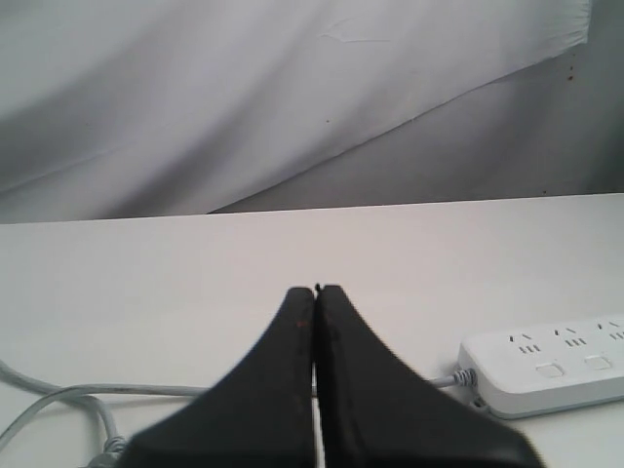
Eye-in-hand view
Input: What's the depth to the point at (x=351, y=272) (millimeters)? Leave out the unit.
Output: 537
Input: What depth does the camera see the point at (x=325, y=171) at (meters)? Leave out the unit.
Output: 0.892
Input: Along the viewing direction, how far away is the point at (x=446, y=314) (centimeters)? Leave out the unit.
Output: 46.6
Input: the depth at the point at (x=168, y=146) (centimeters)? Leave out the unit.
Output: 79.7
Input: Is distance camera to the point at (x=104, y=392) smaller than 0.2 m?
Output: No.
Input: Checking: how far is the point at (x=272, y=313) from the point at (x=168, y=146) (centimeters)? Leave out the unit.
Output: 43.7
